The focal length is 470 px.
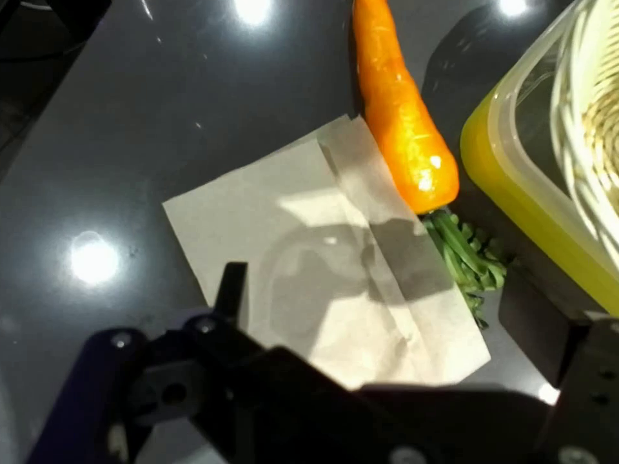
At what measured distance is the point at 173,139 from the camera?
0.258m

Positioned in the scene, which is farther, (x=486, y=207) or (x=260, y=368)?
(x=486, y=207)

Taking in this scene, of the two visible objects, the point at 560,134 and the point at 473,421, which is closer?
the point at 473,421

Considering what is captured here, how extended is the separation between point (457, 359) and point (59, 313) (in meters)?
0.210

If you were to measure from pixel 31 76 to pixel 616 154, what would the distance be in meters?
1.135

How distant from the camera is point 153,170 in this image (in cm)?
25.7

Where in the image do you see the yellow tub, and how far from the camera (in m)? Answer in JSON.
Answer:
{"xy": [486, 178], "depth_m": 0.242}

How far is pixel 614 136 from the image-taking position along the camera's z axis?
0.706 feet

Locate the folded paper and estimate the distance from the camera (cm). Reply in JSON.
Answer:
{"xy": [297, 212], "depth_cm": 24.5}

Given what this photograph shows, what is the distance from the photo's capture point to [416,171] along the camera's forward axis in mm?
229

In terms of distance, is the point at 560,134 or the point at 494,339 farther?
the point at 494,339

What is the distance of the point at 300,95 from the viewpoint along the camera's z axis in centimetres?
26.5

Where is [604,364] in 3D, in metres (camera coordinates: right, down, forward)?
(0.059, 0.027, 0.097)

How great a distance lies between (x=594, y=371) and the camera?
9.5cm

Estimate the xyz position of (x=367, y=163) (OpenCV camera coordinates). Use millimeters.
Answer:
(29, -34, 235)

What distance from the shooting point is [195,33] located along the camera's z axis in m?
0.260

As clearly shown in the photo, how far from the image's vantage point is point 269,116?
0.263 m

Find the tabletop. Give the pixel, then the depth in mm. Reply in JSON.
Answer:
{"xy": [123, 116], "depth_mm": 256}

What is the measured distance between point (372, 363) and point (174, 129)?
16.3 centimetres
